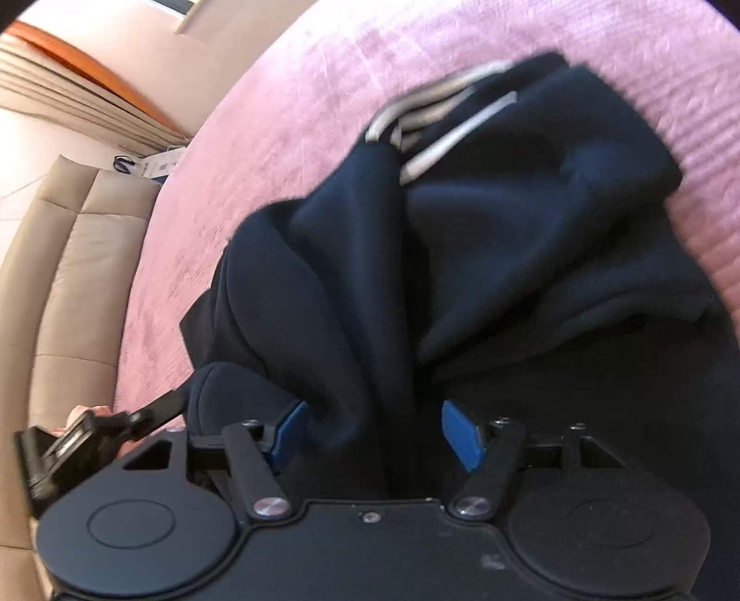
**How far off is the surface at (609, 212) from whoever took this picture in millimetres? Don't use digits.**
one hundred nineteen millimetres

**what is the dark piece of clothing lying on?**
the dark piece of clothing is lying on a pink textured cover.

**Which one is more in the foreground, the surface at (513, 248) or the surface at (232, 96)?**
the surface at (513, 248)

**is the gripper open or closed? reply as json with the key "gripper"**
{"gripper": "open"}

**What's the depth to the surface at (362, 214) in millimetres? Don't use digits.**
one hundred seventy-nine millimetres

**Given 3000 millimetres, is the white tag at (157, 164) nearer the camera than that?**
yep

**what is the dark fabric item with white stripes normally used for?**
it's a piece of clothing, so it's normally worn on the body.

